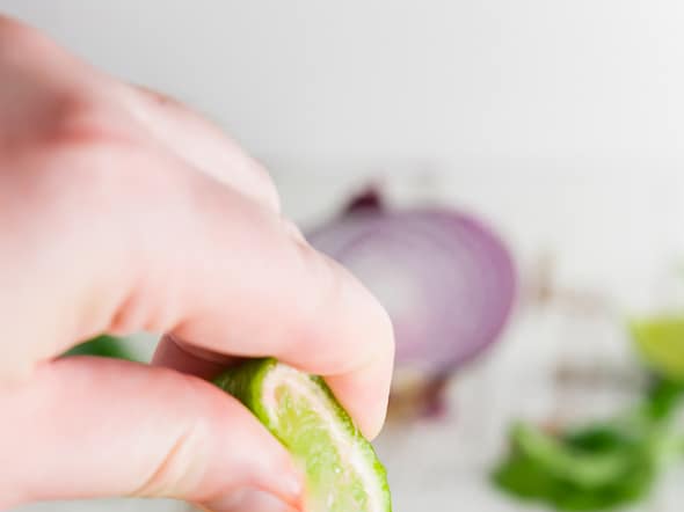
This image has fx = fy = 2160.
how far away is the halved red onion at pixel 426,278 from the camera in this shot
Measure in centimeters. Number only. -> 70.6
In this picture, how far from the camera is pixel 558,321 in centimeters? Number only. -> 77.3
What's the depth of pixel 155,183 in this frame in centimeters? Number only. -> 31.4
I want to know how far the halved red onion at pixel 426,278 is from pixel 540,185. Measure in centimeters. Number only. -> 20.1
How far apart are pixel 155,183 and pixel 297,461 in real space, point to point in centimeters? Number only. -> 6.3
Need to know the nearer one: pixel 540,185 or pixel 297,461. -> pixel 297,461
